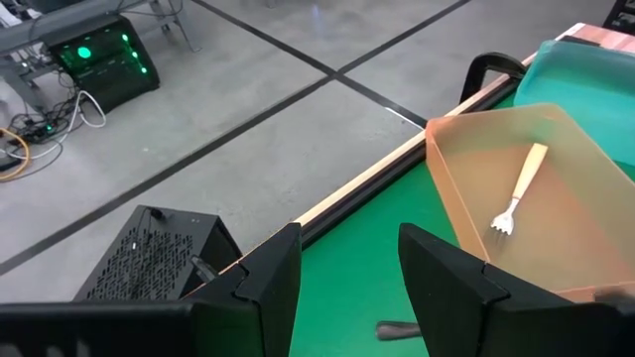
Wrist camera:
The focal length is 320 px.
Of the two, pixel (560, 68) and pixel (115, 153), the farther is pixel (115, 153).
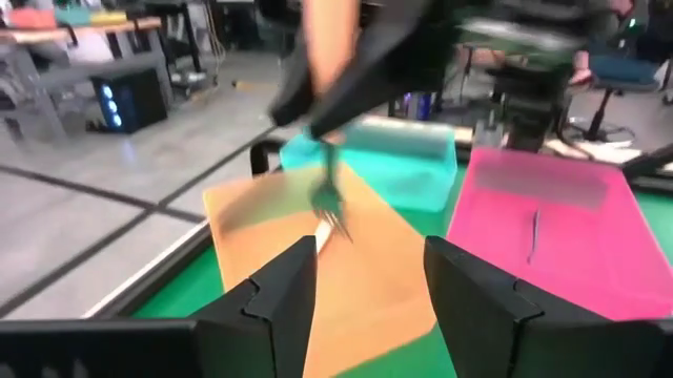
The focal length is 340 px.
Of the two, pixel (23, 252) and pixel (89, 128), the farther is pixel (89, 128).
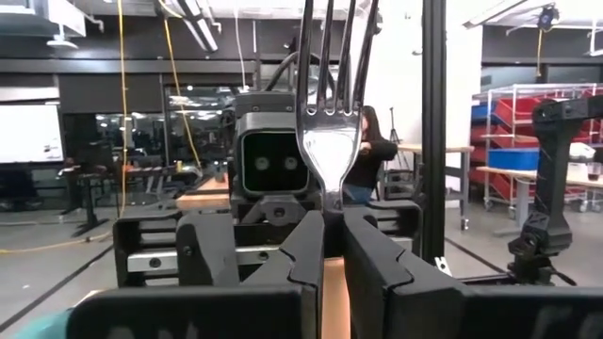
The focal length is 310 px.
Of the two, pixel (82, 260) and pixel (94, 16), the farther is pixel (94, 16).
